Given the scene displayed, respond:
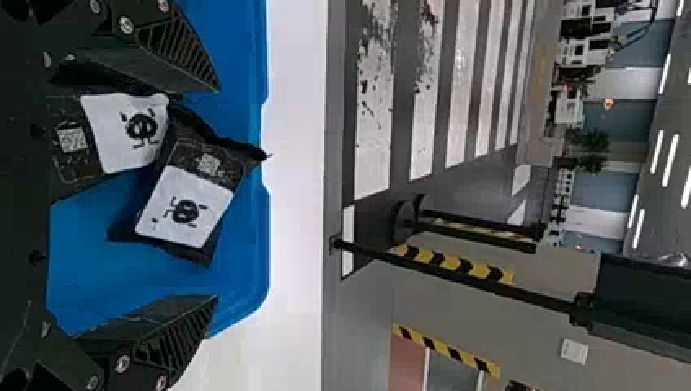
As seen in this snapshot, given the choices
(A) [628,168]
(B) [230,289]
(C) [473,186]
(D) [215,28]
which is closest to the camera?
(D) [215,28]

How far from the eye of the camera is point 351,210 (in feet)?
6.61

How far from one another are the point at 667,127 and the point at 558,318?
27.366 ft

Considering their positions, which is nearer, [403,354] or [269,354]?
[269,354]

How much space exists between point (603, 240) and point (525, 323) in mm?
9400

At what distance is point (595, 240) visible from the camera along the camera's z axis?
954.6cm

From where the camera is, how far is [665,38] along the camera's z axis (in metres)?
7.76

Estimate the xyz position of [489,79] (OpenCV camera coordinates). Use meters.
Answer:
(1.600, -1.286, 3.909)

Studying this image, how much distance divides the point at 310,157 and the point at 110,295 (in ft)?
0.92

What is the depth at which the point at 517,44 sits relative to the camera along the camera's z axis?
4742 millimetres

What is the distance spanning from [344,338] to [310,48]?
6.655 feet

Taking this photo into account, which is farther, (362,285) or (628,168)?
(628,168)

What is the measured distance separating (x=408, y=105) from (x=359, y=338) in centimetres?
159.6

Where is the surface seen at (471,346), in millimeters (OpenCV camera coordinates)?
(845, 1024, 2356)

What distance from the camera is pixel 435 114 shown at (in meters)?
2.80

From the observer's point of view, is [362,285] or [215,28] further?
[362,285]

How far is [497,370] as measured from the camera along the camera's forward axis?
2.27 meters

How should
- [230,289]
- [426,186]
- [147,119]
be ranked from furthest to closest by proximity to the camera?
[426,186] > [230,289] > [147,119]

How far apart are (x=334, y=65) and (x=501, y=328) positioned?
1875 mm

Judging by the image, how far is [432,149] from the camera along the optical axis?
2.85 metres

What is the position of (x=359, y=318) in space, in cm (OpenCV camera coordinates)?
(8.7, 80.9, 228.7)

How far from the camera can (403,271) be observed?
101.30 inches

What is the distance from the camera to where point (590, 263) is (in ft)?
7.50
